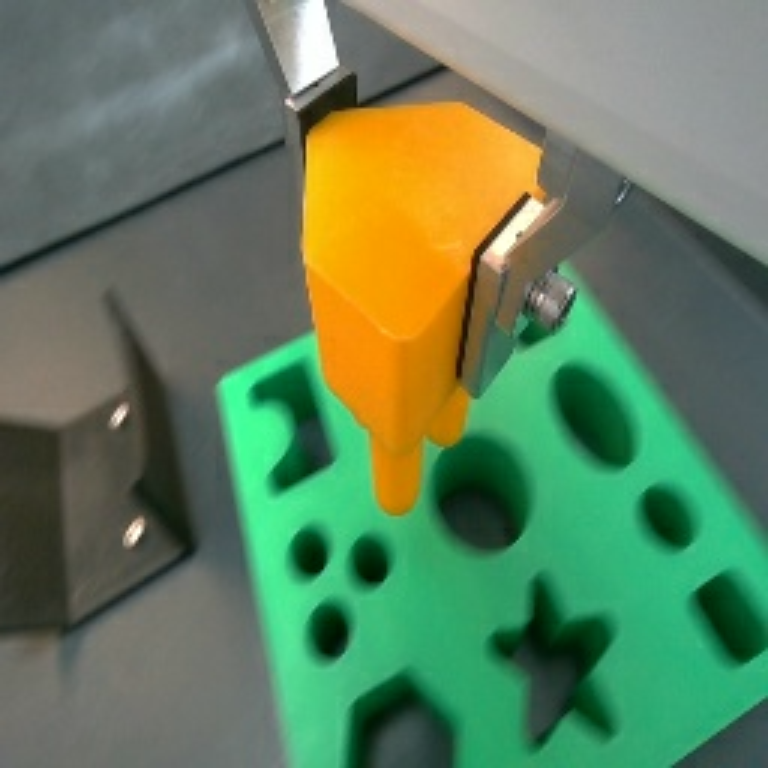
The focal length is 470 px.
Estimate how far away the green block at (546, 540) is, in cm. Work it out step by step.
Real span ~ 23.8 cm
Edges: (256, 588), (741, 509)
Apparent span = sqrt((741 - 256)**2 + (588 - 509)**2) = 491 px
Depth = focal length * real span / apparent span = 470 * 23.8 / 491 = 22.8 cm
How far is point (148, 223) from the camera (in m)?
0.446
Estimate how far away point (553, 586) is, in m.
0.217
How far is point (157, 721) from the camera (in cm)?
25.4
